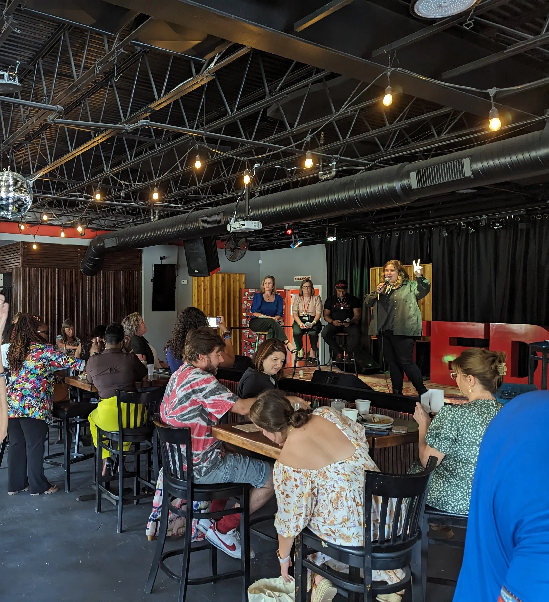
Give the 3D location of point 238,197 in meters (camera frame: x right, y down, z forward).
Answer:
(-0.58, -1.66, 8.56)

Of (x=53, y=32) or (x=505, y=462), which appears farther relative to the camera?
(x=53, y=32)

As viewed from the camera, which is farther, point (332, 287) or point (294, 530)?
point (332, 287)

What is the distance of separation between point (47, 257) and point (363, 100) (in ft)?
27.4

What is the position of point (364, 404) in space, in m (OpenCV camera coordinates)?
(0.53, 0.61, 3.16)

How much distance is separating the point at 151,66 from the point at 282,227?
7165mm

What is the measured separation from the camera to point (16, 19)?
13.2ft

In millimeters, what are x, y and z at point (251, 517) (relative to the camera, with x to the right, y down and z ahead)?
(-159, 1483, 3676)

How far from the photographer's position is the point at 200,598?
9.14 feet

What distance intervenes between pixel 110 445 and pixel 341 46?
3542 mm

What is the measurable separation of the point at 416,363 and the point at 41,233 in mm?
8097

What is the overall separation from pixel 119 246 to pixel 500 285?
6951 millimetres

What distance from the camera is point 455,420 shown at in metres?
2.44

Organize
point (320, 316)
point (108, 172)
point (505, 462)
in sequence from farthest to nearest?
point (320, 316) > point (108, 172) > point (505, 462)

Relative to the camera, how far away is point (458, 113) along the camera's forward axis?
18.8ft

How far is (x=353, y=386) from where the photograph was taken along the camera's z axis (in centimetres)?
439

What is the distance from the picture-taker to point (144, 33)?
3684 mm

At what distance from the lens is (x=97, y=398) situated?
18.7 feet

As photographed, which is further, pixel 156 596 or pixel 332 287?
pixel 332 287

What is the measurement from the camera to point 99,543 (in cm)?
346

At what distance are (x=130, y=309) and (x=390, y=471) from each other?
9.23 m

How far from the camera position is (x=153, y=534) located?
3473mm

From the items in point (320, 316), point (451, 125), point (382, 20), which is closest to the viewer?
point (382, 20)
